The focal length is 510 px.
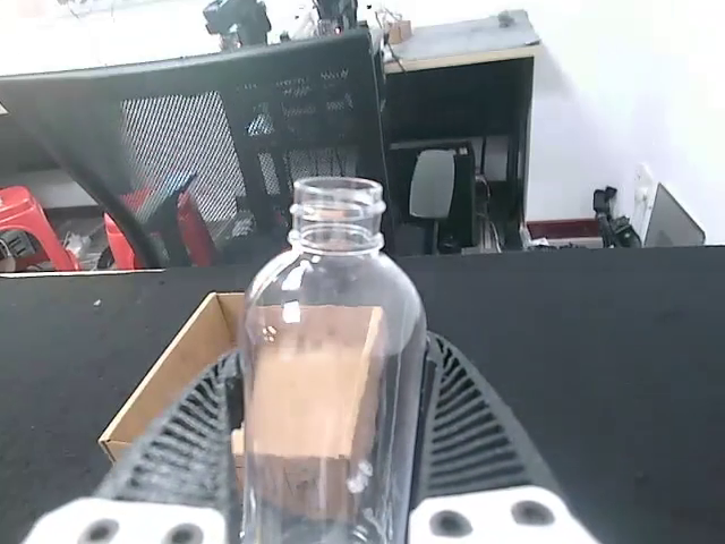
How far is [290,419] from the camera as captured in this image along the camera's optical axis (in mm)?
110

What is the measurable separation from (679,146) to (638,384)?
109.7 cm

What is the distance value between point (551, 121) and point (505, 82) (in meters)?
0.200

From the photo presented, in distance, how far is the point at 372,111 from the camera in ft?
1.974

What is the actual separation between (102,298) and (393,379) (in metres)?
0.534

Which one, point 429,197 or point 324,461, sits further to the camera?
point 429,197

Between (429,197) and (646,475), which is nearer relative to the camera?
(646,475)

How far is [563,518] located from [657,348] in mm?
340

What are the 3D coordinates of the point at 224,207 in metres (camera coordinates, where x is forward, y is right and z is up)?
(0.707, -0.180, 0.081)

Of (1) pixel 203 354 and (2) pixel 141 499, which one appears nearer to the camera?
(2) pixel 141 499

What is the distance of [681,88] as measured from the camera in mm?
1158

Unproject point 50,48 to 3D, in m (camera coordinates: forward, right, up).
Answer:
(1.667, -0.990, 0.709)

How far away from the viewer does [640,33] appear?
4.389ft

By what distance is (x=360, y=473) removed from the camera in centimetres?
11.3

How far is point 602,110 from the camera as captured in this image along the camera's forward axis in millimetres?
1560

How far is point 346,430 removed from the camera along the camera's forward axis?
10.9 centimetres

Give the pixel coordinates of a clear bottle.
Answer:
(331, 285)

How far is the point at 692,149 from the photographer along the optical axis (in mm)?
1136
